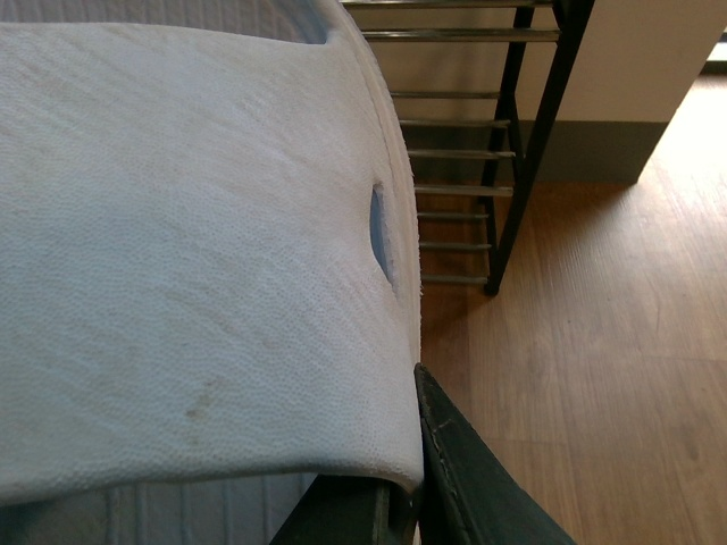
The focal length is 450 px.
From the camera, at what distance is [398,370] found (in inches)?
2.96

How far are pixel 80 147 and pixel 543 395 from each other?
1.939 feet

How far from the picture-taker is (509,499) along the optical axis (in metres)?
0.062

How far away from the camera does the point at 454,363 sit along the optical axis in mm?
591

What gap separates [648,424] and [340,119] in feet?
2.027

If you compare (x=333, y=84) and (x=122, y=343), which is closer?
(x=122, y=343)

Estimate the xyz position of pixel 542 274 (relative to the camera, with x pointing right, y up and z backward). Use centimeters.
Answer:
(26.4, 0.6, -66.8)

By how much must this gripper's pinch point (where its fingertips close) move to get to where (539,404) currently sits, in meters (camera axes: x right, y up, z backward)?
(0.209, -0.135, -0.458)

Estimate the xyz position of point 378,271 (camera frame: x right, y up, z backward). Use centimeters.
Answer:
(0.2, 0.1, -7.5)

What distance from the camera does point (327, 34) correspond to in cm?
8.9

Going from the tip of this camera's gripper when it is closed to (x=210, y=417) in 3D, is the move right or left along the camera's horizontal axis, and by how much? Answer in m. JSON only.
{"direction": "left", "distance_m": 0.027}

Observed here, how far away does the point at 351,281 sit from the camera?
0.067 m

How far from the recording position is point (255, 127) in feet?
0.224

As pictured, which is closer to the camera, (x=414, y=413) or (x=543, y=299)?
(x=414, y=413)

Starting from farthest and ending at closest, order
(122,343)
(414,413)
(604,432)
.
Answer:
(604,432) > (414,413) > (122,343)

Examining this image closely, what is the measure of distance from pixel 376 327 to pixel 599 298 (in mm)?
659

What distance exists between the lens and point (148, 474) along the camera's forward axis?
0.208 ft

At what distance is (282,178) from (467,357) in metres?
0.563

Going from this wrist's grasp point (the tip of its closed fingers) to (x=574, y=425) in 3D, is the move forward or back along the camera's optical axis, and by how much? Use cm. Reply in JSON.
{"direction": "forward", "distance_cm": 44.5}

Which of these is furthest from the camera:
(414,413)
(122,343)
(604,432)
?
(604,432)

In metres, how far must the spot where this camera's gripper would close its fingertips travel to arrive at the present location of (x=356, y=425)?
0.040

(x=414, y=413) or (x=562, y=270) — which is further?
(x=562, y=270)

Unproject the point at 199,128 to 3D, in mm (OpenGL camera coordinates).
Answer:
(-24, 22, -66)

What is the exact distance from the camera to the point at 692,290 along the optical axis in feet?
2.119

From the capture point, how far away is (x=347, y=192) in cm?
7.3

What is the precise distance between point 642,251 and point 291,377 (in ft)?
2.514
